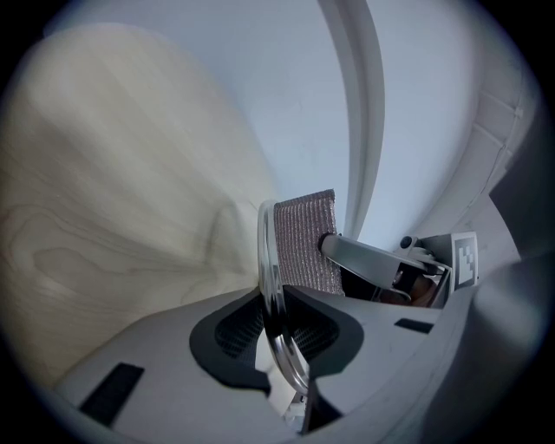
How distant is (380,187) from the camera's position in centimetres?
91.2

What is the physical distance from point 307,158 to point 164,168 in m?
0.892

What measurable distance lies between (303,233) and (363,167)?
45.06 inches

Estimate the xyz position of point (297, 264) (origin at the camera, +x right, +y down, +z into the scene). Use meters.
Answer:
(0.022, 0.047, 0.134)

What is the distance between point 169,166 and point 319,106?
0.832 meters

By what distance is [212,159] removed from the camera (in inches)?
7.36

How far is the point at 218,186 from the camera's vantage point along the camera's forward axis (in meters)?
0.182

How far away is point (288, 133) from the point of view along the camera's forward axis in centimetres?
69.5

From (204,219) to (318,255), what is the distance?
128mm

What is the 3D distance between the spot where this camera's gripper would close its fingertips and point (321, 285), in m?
0.042

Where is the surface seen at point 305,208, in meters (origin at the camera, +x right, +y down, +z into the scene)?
(0.031, -0.013, 0.136)

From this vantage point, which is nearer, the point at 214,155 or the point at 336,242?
the point at 336,242

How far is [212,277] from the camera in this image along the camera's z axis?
11.7cm

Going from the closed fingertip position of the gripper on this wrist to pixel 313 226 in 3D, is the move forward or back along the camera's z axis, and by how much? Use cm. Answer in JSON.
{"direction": "forward", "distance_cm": 2.2}

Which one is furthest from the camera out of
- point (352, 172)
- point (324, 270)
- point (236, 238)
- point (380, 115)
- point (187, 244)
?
point (352, 172)

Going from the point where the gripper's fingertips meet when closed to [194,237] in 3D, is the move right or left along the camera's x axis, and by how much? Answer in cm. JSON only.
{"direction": "left", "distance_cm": 8.7}

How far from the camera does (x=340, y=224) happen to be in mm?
1547

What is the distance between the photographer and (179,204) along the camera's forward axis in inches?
4.14

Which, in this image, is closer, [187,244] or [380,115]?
[187,244]

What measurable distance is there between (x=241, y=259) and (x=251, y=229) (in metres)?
0.078

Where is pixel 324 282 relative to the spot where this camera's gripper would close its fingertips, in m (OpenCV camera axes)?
(0.041, 0.010, 0.013)

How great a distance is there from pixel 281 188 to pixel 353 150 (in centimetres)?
62.0

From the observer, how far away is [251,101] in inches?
20.53

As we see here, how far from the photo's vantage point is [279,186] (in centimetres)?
100.1

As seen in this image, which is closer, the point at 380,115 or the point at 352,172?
the point at 380,115

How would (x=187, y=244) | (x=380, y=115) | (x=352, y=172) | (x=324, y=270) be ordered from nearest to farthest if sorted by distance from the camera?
(x=187, y=244), (x=324, y=270), (x=380, y=115), (x=352, y=172)

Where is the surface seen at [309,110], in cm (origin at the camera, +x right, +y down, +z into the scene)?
(18.2, -61.7, 59.4)
